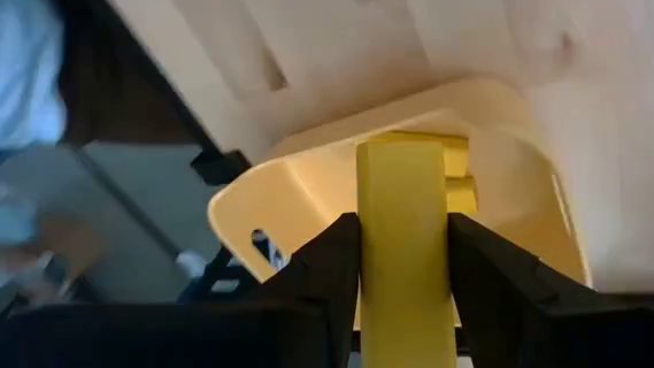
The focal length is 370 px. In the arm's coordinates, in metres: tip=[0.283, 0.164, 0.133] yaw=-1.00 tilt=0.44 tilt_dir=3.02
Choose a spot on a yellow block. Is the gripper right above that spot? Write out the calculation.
Yellow block: at (400, 202)
Going straight down, the gripper lands at: (406, 226)
Gap right in the image ≈ -0.001 m
Gap up in the image ≈ 0.013 m
Image right, in the arm's axes = (cos(yaw), sin(yaw)) = (cos(-1.00), sin(-1.00)) = (0.540, -0.841)
Image up, in the arm's axes = (-sin(yaw), cos(yaw)) = (0.841, 0.540)
Move = gap right × image right + gap up × image up = -0.001 × (0.540, -0.841) + 0.013 × (0.841, 0.540) = (0.010, 0.008) m
Goal = tip + move = (0.283, 0.164) + (0.010, 0.008) = (0.293, 0.172) m
Distance to move = √(0.010² + 0.008²) = 0.013 m
Lined up (within 0.02 m)? 0.013 < 0.02, so yes
